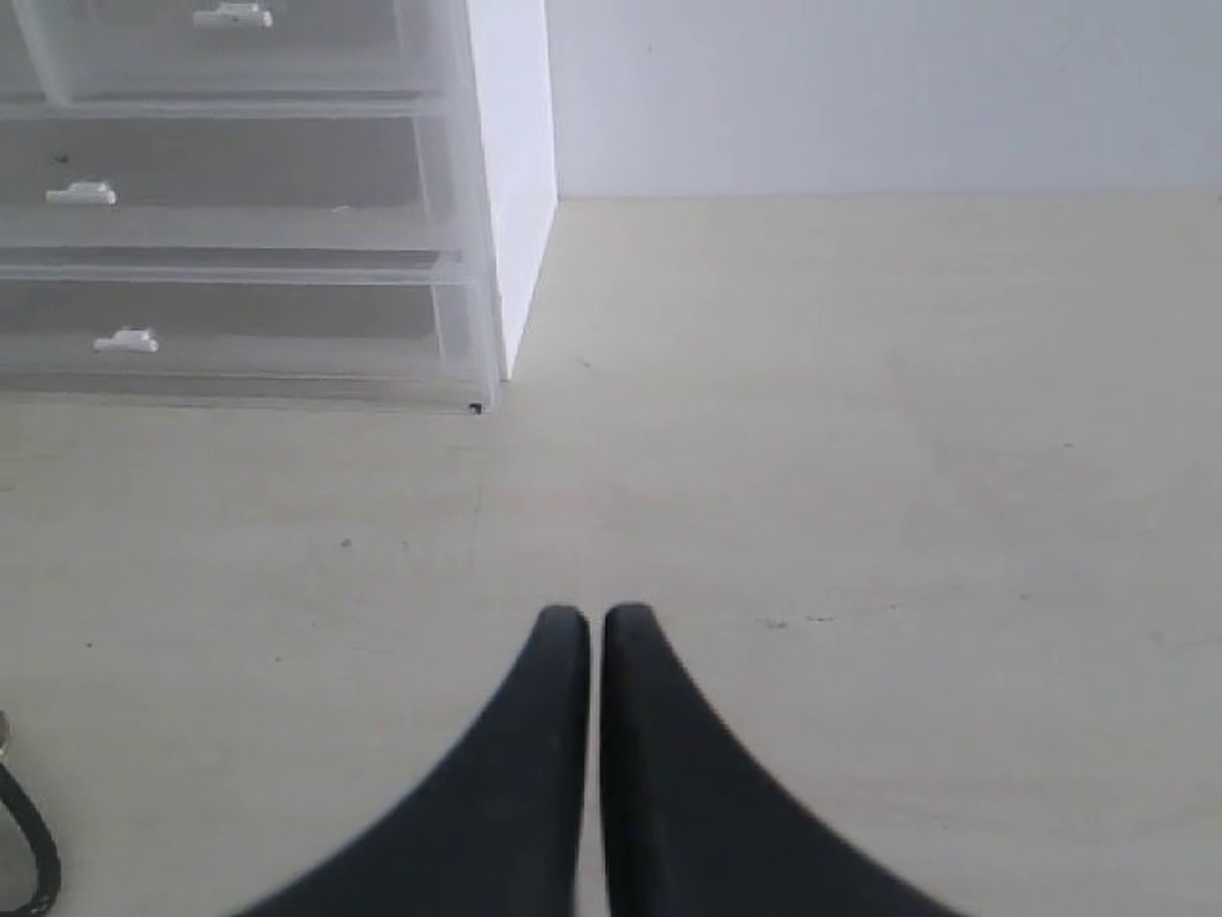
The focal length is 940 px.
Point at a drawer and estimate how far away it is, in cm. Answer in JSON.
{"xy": [111, 48], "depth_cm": 38.7}
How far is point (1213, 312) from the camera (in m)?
0.502
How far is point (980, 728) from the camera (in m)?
0.302
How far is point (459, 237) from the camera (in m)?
0.432
